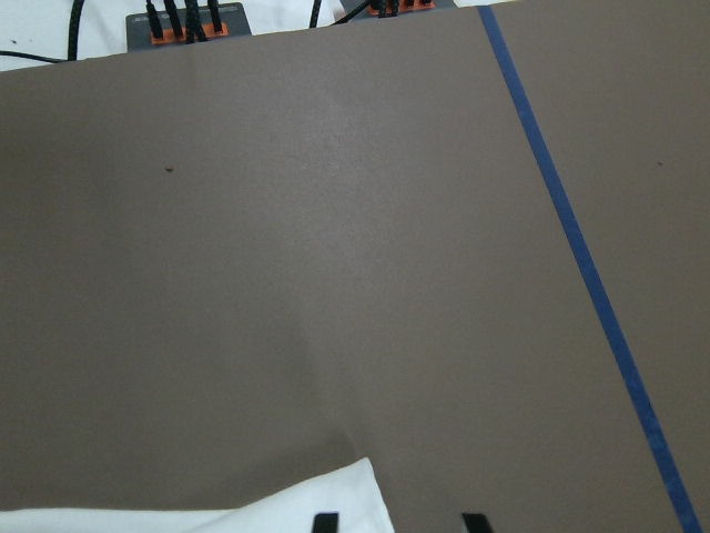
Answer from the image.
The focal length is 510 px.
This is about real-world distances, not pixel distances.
point [549, 194] → point [372, 239] length	11.2 centimeters
point [395, 512] z distance from camera	24.1 centimeters
d(point [285, 54], point [61, 291])	18.6 centimeters
nearer to lens (point [285, 54] / point [560, 516])	point [560, 516]
